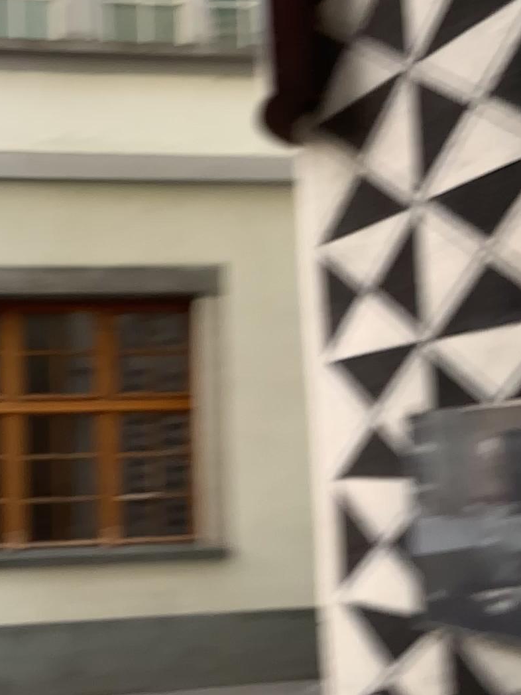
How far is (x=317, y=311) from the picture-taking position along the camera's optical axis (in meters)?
2.38

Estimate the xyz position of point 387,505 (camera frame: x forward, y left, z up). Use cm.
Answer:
(213, -25, -31)

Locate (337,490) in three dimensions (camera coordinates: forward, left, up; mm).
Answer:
(2293, -166, -307)

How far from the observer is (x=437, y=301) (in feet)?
6.59

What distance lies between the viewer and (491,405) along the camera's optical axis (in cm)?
185

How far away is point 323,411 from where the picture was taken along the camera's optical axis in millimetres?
2430

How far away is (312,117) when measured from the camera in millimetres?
2444

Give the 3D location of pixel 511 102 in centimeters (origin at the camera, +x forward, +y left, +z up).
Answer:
(182, -41, 40)

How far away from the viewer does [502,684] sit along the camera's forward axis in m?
1.81

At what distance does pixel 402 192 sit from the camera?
6.95ft

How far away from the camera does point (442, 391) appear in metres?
1.99

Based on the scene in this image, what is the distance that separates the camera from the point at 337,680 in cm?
225
